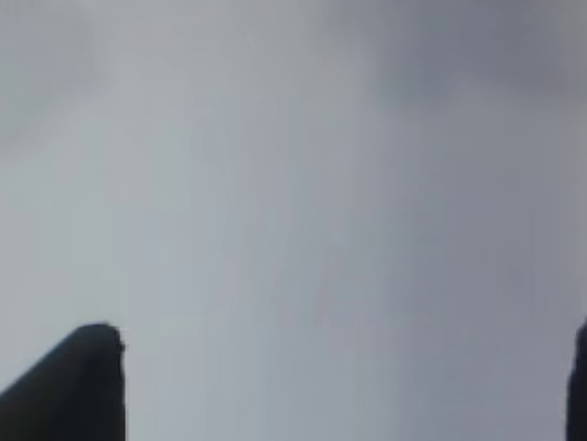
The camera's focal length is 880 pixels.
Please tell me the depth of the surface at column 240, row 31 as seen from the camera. 279 millimetres
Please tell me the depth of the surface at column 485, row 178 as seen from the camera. 287 millimetres
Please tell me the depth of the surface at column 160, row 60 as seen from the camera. 278 millimetres
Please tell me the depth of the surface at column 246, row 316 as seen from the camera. 285 millimetres
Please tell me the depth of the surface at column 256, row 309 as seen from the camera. 285 millimetres
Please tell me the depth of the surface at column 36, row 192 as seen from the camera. 278 millimetres
